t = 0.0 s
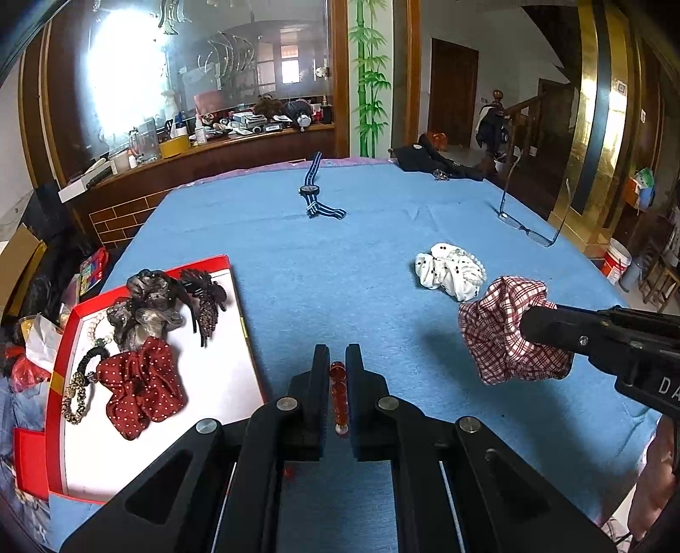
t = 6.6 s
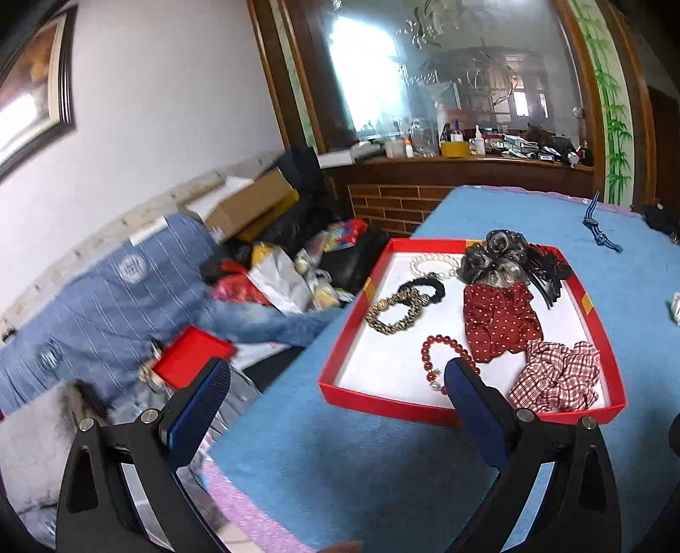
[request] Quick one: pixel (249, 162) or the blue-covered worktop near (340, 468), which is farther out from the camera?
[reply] pixel (249, 162)
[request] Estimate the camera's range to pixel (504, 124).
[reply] about 0.720 meters
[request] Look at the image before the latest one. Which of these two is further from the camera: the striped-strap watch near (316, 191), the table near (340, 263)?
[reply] the striped-strap watch
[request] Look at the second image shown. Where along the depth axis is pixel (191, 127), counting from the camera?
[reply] about 1.084 meters
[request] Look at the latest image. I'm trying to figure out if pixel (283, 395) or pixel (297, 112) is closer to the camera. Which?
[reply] pixel (283, 395)
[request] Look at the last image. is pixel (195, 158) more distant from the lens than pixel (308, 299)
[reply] yes
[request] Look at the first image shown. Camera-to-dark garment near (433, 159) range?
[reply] about 0.617 meters
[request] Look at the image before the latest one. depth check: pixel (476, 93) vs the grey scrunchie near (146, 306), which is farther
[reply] pixel (476, 93)
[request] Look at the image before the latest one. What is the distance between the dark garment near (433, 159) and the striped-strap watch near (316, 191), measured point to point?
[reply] about 0.356 meters
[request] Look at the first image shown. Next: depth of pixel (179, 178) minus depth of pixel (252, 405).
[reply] about 0.512 meters
